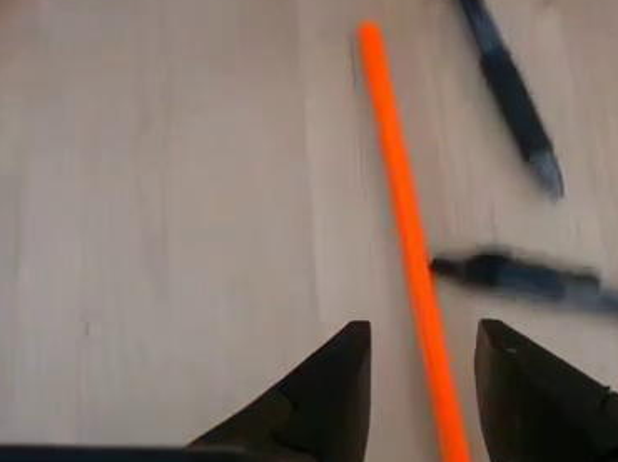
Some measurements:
1. To center the gripper on the orange pencil @ (374, 59), go left or right? Reply in plain English.
It's left for the orange pencil @ (374, 59).
2. Up-down offset from the TCP line to the orange pencil @ (374, 59), per the wrist camera? Reply in plain English.
The orange pencil @ (374, 59) is 2.2 in up.
3. how far till the fingertips are even with the orange pencil @ (374, 59)
Reply in plain English.
That'd be 4.0 in.
